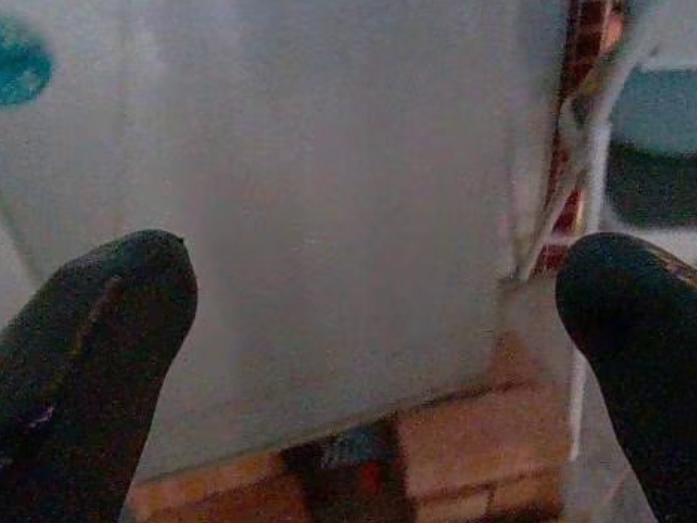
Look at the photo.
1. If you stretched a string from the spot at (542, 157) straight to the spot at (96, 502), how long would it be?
~107.5cm
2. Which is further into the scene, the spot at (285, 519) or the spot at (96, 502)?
the spot at (285, 519)
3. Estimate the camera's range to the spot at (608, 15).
~93.3cm
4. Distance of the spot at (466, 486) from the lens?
~74.2cm
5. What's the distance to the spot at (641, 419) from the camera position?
~8.6cm
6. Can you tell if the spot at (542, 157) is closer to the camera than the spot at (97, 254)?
no
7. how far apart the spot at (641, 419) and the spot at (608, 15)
~100.9cm
